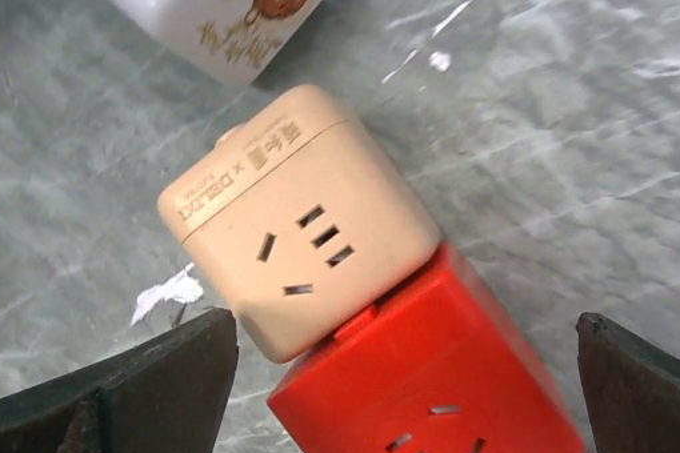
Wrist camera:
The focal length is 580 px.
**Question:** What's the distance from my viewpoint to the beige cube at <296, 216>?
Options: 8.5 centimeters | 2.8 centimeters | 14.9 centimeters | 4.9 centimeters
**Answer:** 14.9 centimeters

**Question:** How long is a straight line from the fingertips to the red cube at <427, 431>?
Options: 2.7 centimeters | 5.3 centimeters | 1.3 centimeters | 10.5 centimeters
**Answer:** 2.7 centimeters

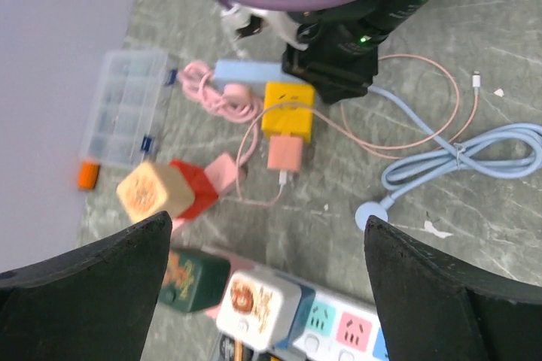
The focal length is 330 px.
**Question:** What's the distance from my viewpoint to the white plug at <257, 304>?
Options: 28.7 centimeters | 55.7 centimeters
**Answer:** 28.7 centimeters

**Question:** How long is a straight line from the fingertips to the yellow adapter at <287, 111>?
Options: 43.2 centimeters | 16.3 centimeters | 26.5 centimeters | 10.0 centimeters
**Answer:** 26.5 centimeters

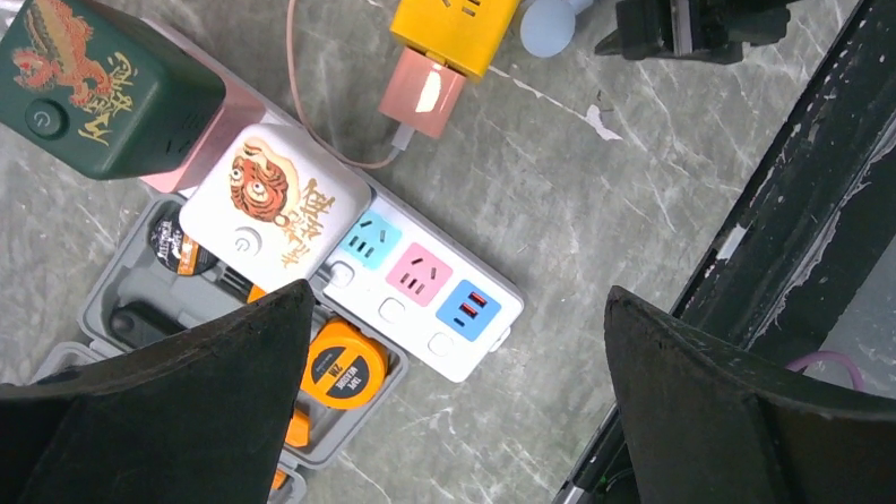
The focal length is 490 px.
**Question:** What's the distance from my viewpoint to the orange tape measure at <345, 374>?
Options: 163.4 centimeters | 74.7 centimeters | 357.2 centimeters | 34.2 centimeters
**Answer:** 34.2 centimeters

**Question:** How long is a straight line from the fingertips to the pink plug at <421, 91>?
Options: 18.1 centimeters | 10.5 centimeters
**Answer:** 18.1 centimeters

